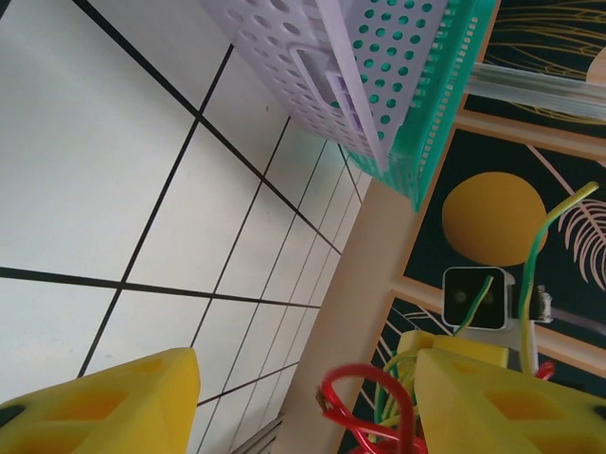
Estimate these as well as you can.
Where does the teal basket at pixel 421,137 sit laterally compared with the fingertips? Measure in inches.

3.7 in right.

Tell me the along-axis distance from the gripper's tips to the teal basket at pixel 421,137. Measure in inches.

9.0 in.

